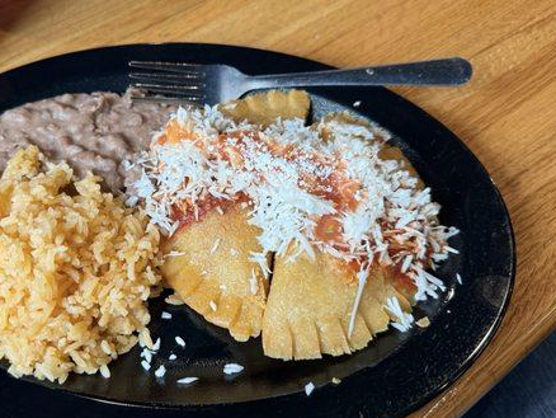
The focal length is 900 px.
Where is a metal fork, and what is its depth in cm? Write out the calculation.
Location: (241, 83)
Endpoints: (132, 83), (470, 73)
Size in the image = √((470 - 132)² + (83 - 73)²) = 338 px
True size ≈ 18.9 cm
Distance = focal length · true size / size in the image = 900 · 18.9 / 338 = 50.3 cm
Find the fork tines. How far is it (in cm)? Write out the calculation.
Location: (168, 81)
Endpoints: (130, 76), (203, 87)
Size in the image = √((203 - 130)² + (87 - 76)²) = 74 px
True size ≈ 4.2 cm
Distance = focal length · true size / size in the image = 900 · 4.2 / 74 = 51.1 cm
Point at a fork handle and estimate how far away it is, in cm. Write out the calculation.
Location: (373, 75)
Endpoints: (246, 83), (470, 70)
Size in the image = √((470 - 246)² + (83 - 70)²) = 224 px
True size ≈ 11.2 cm
Distance = focal length · true size / size in the image = 900 · 11.2 / 224 = 45.0 cm
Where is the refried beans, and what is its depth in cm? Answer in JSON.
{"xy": [59, 135], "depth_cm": 47.8}
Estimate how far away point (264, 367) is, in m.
0.397
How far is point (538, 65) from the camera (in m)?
0.539
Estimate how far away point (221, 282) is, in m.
0.424
